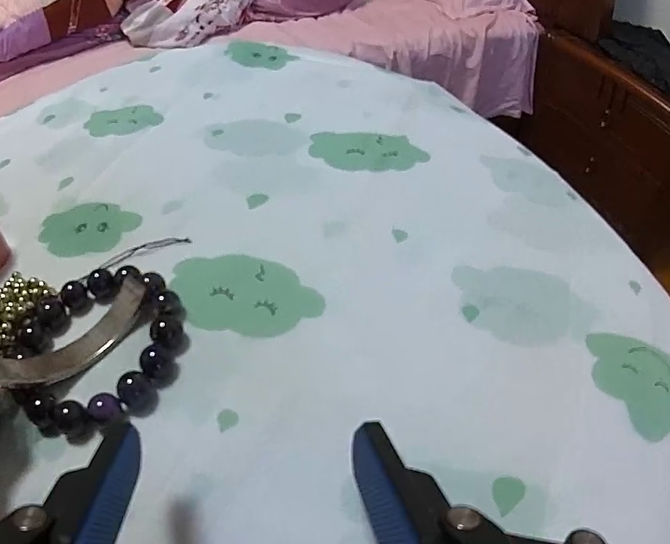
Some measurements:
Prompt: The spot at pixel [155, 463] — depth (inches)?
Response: Approx. 5.3 in.

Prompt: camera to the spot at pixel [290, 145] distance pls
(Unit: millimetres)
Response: Approx. 265 mm.

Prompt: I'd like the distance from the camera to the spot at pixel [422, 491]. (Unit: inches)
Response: Approx. 3.5 in.

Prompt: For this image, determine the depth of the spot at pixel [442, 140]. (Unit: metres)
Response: Approx. 0.265 m.

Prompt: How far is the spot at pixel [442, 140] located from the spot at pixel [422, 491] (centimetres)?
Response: Approx. 22.3 cm.

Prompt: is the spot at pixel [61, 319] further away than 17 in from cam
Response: Nope.

